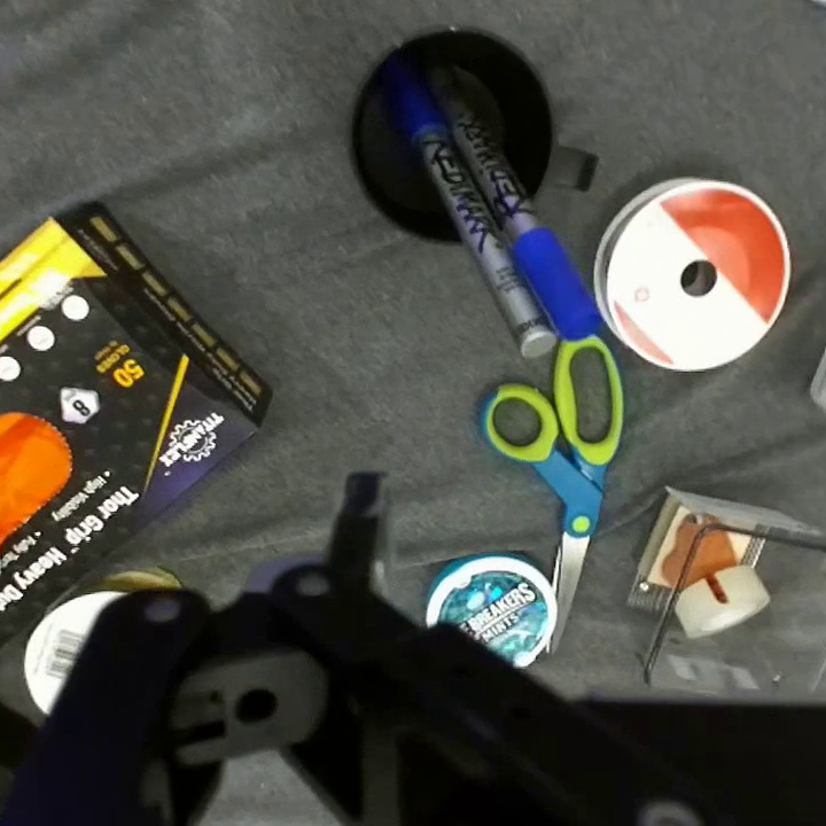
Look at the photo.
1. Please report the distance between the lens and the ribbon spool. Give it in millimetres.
About 451 millimetres.
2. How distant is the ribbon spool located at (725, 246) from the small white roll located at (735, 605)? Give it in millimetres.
My estimate is 206 millimetres.
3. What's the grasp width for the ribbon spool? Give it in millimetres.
Something like 108 millimetres.
